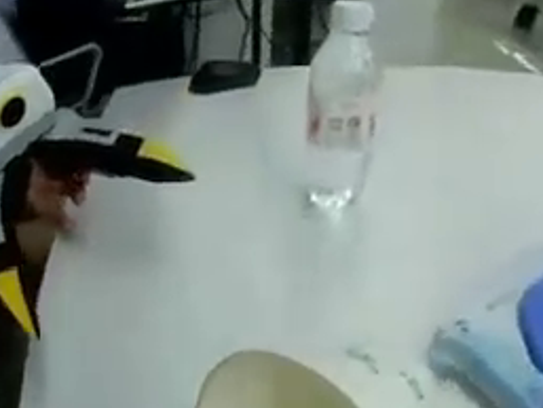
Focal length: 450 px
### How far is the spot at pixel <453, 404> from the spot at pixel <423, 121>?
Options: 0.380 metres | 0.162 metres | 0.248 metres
0.380 metres

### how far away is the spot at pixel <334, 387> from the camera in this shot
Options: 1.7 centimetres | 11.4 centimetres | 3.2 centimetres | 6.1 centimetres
11.4 centimetres

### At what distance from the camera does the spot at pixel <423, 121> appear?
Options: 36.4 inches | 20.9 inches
20.9 inches

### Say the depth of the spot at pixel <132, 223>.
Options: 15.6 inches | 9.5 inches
15.6 inches

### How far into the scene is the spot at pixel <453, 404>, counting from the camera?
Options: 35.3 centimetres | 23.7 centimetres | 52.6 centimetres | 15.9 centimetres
23.7 centimetres

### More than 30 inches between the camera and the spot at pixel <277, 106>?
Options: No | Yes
No

